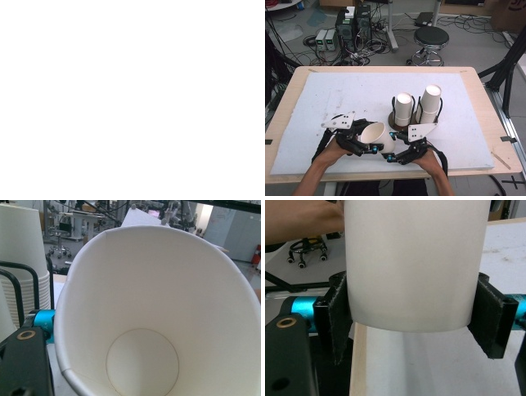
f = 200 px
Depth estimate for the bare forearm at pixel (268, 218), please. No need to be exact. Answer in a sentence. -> Measured from the camera, the bare forearm at pixel (268, 218) is 12 inches away.
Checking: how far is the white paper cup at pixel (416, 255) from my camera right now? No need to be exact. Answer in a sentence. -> In this image, the depth of the white paper cup at pixel (416, 255) is roughly 2 inches.
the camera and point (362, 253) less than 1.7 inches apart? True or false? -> False.
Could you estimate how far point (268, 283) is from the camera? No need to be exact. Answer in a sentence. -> The camera sees point (268, 283) at a depth of 62 inches.
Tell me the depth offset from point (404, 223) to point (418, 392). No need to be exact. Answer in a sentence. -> Taking point (404, 223) as the reference, point (418, 392) is farther away by 4 inches.
